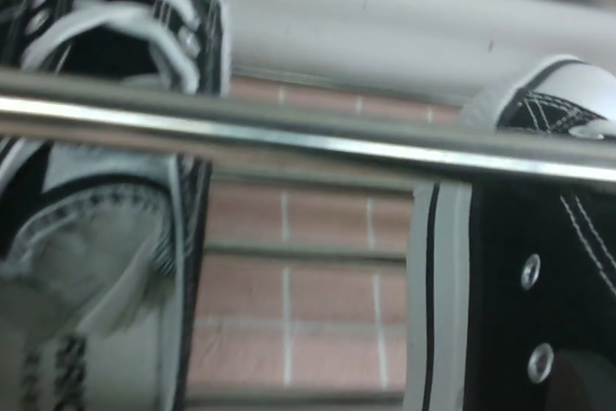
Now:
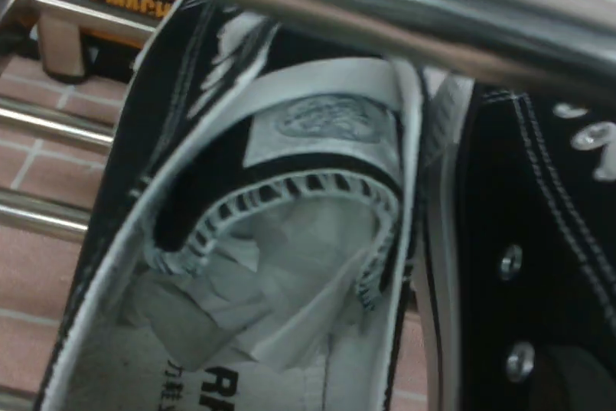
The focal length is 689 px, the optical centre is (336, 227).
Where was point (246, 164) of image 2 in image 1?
[45, 188]
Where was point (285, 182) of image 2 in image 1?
[78, 201]
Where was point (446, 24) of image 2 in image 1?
[120, 131]
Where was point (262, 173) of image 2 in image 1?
[56, 196]
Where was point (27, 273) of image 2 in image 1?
out of view
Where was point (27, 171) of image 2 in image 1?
out of view
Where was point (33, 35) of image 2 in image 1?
out of view
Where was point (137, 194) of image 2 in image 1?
out of view
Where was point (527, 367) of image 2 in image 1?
on the gripper
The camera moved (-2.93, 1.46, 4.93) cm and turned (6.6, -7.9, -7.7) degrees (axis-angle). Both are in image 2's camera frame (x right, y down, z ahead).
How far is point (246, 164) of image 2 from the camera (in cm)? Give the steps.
Same point in image 1: (45, 188)
Lens distortion: small
Corrected for the turn = (45, 188) rotated by (-6.6, 7.9, 7.7) degrees = (154, 237)
Parallax in x = 154 − 246 = -92 px
Pixels from centre = 154 − 336 = -182 px
Depth = (focal length × move right − pixels from centre × move ahead) / parallax = (689 × (-2.93) − (-182) × 4.93) / (-92) = (-2018.77 − (-897.26)) / (-92) = -1121.51 / (-92) = 12.2 cm
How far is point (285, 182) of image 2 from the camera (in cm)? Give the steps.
Same point in image 1: (78, 201)
Lens distortion: small
Corrected for the turn = (78, 201) rotated by (-6.6, 7.9, 7.7) degrees = (182, 253)
Parallax in x = 182 − 285 = -103 px
Pixels from centre = 182 − 336 = -154 px
Depth = (focal length × move right − pixels from centre × move ahead) / parallax = (689 × (-2.93) − (-154) × 4.93) / (-103) = (-2018.77 − (-759.22)) / (-103) = -1259.55 / (-103) = 12.2 cm
